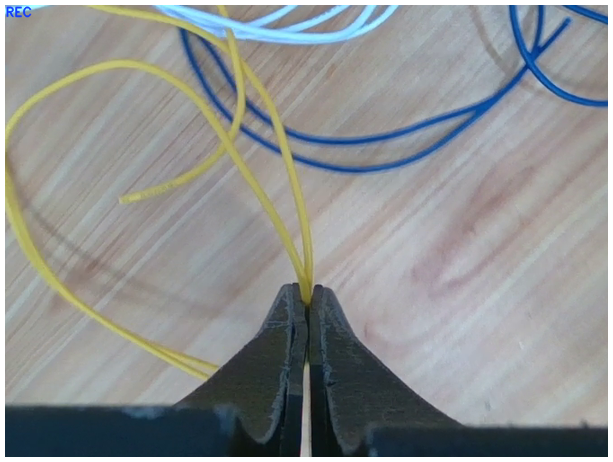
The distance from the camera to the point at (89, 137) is 0.176 m.
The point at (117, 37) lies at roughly 0.167 m from the camera.
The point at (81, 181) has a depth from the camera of 0.181 m.
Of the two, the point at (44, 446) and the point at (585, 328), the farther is the point at (585, 328).
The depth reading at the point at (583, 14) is 0.158 m.
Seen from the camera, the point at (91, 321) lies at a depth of 0.196 m.
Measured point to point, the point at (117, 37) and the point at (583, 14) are 0.130 m apart.
